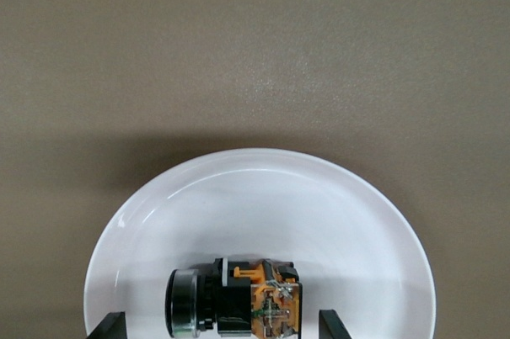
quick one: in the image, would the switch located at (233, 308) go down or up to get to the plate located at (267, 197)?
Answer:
up
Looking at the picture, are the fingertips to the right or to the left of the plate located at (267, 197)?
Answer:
left
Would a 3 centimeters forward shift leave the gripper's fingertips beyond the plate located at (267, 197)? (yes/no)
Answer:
yes
